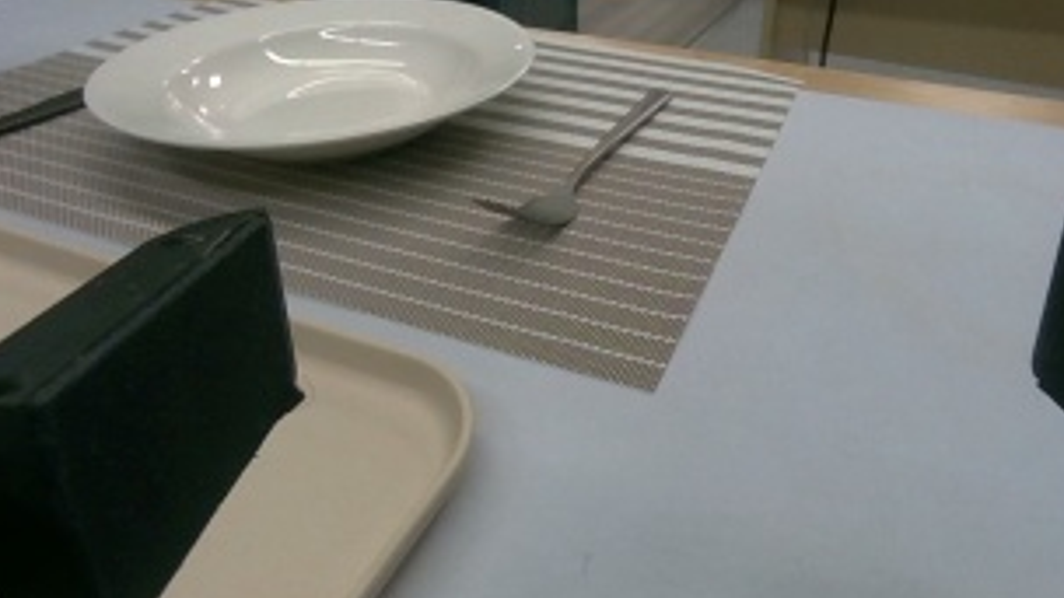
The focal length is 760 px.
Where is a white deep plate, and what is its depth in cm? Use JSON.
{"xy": [316, 78], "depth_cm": 43.2}
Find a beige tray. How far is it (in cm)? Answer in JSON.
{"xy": [337, 494], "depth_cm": 20.0}
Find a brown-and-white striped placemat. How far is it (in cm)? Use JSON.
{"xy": [575, 295], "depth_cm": 28.0}
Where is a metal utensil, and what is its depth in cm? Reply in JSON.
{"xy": [551, 208], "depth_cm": 32.6}
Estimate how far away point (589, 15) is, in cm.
292.0
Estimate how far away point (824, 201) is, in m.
0.339
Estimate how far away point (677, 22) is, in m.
2.853
